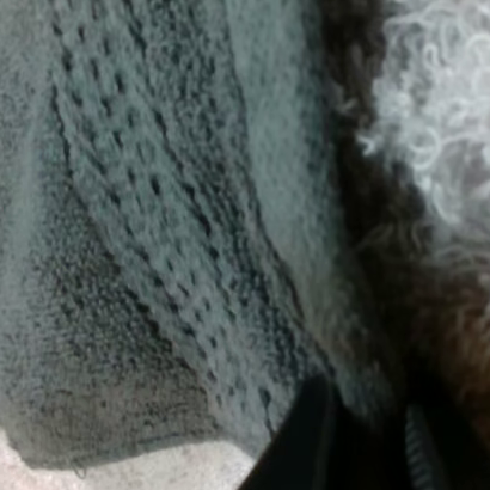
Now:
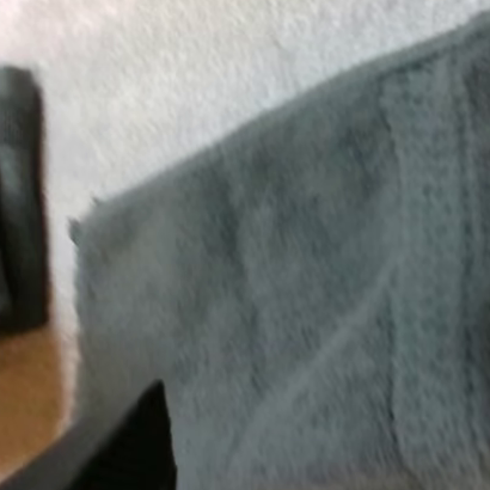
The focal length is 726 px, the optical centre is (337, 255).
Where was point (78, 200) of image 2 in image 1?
out of view
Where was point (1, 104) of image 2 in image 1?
out of view
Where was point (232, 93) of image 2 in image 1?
out of view
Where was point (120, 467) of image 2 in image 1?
on the gripper
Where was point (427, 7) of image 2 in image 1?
out of view
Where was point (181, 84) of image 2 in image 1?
out of view
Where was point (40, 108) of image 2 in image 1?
out of view
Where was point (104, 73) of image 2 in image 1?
out of view
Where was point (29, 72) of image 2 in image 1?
out of view
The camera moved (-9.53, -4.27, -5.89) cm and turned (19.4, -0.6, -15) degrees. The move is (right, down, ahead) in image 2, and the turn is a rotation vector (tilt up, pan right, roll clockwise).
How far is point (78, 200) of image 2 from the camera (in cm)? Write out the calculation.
Same point in image 1: out of view, so can't triangulate
Depth by eye ≈ 37.9 cm
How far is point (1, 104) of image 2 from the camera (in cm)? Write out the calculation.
Same point in image 1: out of view, so can't triangulate
Depth by eye ≈ 39.9 cm
